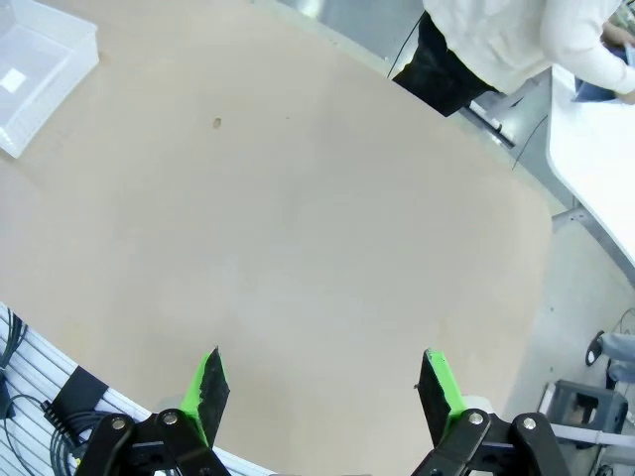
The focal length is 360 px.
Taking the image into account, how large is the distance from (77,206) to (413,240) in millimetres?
442

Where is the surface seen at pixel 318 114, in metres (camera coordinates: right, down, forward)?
(0.000, -0.192, 0.483)

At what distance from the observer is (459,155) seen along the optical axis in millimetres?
540

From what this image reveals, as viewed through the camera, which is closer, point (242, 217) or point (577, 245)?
point (242, 217)

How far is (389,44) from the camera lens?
165.1 centimetres

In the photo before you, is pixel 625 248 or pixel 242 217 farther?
pixel 625 248

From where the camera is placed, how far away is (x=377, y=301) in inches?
17.94

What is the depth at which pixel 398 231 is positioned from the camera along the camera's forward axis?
483 millimetres

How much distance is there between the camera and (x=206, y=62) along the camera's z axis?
1.484ft

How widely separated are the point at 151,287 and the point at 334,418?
0.886ft

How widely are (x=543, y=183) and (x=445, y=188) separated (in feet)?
5.04

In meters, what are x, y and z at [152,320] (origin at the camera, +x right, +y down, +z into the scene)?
(-0.190, 0.079, 0.378)

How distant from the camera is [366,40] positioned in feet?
5.30

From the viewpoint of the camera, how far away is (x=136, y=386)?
0.36 meters

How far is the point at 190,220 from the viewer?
411mm

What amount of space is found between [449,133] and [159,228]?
45.8cm

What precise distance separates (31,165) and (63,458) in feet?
1.44

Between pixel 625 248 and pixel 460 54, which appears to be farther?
pixel 625 248

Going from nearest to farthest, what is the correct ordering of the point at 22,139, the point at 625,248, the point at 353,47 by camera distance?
the point at 22,139
the point at 625,248
the point at 353,47

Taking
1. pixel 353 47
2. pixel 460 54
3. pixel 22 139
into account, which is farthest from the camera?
pixel 353 47

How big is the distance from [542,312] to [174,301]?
5.533ft

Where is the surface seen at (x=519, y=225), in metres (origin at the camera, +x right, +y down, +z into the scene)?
(0.341, -0.044, 0.552)

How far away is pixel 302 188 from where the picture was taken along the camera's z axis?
0.46 m
